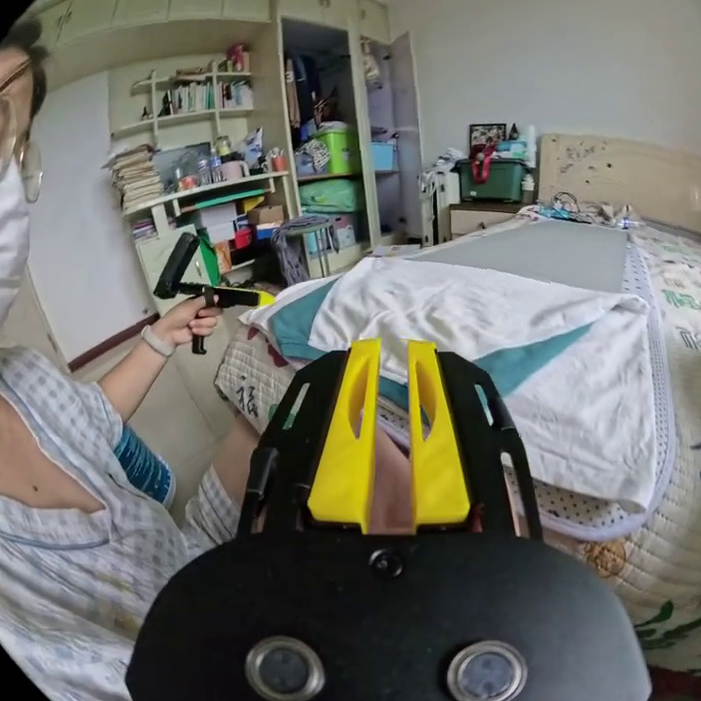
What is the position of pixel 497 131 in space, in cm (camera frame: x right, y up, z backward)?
(119.5, 189.4, -178.5)

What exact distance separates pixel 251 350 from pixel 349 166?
250.7 cm

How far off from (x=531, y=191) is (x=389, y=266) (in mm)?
2086

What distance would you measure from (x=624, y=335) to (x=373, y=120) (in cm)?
303.9

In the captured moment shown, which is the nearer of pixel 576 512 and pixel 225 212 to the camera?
pixel 576 512

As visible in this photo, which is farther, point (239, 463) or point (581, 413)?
point (239, 463)

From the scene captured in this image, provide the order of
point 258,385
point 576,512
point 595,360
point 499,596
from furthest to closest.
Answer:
point 258,385 > point 595,360 > point 576,512 > point 499,596

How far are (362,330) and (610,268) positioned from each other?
24.82 inches

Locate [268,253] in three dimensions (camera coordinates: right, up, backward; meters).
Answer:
(-0.693, 0.797, -2.242)

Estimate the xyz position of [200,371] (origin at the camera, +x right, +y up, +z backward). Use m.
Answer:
(-0.875, -0.120, -1.540)

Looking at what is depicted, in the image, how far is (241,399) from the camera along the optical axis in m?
0.490

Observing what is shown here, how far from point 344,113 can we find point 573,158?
2025 mm

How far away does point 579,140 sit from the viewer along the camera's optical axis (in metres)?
1.344

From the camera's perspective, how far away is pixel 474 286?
40.5 centimetres

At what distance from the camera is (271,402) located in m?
0.434

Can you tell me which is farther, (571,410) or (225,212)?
(225,212)

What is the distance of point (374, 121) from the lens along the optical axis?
229.3 centimetres

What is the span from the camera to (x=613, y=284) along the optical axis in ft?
1.299

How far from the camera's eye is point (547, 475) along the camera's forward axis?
0.159 metres

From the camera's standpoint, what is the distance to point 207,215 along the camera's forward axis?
1.954 meters

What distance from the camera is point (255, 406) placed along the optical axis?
46.3 centimetres

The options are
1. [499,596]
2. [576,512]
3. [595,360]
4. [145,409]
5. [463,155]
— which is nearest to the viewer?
[499,596]

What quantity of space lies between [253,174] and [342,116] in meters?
1.045
